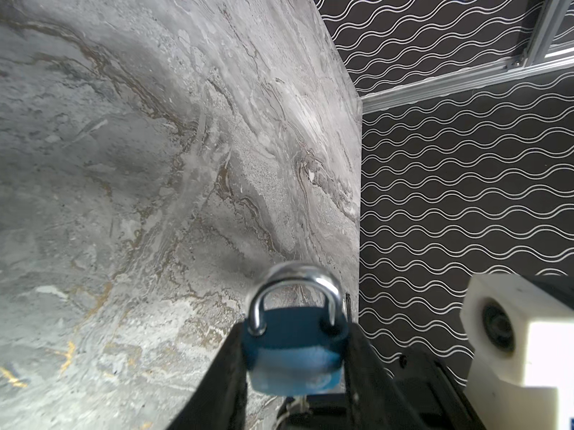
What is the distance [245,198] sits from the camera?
0.879 feet

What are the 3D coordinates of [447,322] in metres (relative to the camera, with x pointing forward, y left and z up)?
(0.536, -0.363, -0.225)

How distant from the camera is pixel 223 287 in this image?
0.242m

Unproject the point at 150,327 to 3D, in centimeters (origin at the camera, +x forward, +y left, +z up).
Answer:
(18.5, 9.8, -7.6)

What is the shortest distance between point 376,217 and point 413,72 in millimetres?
377

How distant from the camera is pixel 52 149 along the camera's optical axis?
139mm

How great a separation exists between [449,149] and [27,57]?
2.405 feet

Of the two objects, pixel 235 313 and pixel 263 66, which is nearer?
pixel 235 313

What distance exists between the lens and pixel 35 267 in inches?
5.31

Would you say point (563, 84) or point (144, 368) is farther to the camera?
point (563, 84)

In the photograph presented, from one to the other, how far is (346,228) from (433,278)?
24.3cm

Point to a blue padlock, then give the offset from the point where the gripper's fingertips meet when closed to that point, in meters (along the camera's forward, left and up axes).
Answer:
(295, 353), offset (-0.016, 0.001, 0.003)

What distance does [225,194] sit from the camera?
0.801 ft

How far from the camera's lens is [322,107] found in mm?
449

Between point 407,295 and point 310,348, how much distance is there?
0.606m

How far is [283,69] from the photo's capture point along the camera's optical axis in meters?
0.336

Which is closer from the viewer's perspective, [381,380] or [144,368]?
[381,380]

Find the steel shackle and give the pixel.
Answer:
(295,286)

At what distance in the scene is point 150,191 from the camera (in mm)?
183
